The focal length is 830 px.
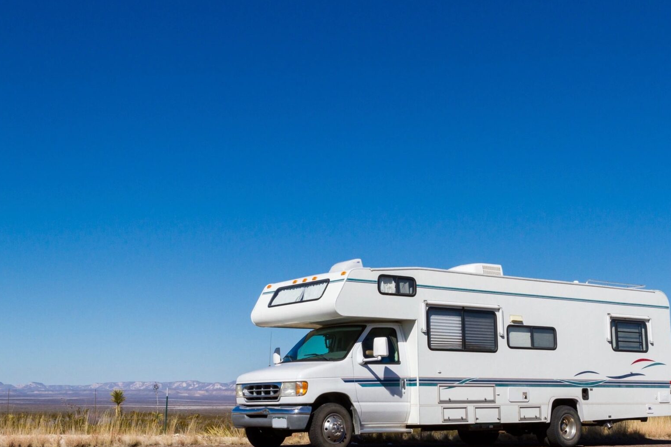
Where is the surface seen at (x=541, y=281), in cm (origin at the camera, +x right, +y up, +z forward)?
(406, -114, 1633)

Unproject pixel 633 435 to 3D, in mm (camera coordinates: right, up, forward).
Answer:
(7064, -5027, 19719)

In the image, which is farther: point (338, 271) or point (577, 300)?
point (577, 300)

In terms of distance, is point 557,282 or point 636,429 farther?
point 636,429

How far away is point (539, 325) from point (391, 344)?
134 inches

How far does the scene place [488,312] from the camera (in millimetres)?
15438

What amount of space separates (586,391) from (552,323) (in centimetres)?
156

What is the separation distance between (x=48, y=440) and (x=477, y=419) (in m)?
7.53

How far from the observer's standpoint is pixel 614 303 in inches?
682

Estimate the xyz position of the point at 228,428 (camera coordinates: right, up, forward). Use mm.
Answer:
(-2296, -4392, 17715)

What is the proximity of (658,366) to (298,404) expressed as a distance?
28.6ft

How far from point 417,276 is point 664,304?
6.83 m

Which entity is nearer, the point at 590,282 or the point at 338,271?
the point at 338,271

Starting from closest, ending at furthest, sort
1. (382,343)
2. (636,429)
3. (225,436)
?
(382,343)
(225,436)
(636,429)

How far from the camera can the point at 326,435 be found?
13.2 m

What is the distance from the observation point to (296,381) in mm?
13206

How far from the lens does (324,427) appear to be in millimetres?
13172

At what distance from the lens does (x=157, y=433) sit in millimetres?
17050

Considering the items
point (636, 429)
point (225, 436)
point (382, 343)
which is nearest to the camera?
point (382, 343)

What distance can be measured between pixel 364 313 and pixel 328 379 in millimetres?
1254

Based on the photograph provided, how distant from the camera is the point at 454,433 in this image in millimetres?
18766

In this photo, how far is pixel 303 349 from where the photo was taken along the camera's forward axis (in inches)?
571

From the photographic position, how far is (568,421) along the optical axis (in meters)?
16.1
